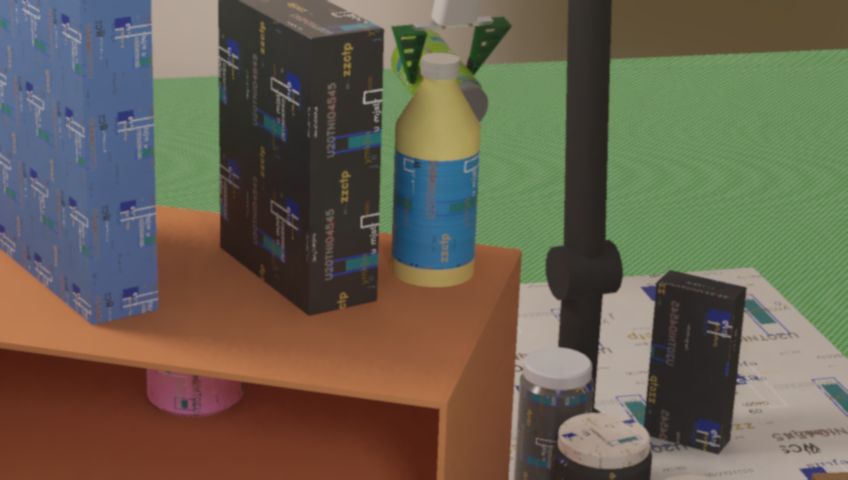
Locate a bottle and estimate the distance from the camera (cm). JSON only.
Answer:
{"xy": [435, 180], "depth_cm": 147.7}

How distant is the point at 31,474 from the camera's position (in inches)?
58.57

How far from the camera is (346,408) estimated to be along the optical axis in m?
1.610

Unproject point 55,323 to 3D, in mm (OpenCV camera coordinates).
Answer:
(-280, 63, 1425)

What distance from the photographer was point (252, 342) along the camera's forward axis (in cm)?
140.6

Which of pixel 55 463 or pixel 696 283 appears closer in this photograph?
pixel 55 463

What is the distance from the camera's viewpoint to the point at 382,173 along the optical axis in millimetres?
5203

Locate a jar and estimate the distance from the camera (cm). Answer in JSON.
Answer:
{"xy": [548, 406], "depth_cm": 171.0}

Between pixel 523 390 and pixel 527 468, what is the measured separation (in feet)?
0.251

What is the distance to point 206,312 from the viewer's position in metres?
1.453

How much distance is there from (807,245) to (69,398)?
345.9 centimetres

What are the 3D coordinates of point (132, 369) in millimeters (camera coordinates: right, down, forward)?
(-259, 115, 1665)

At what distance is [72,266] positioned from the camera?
1432mm

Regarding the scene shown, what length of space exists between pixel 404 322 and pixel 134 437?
26.5 cm

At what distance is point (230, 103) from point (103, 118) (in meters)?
0.158

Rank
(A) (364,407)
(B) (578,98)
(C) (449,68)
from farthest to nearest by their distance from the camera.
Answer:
(B) (578,98)
(A) (364,407)
(C) (449,68)

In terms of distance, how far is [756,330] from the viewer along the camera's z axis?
6.980 ft

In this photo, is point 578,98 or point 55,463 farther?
point 578,98

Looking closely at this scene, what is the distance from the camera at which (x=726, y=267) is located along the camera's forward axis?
466.4 centimetres
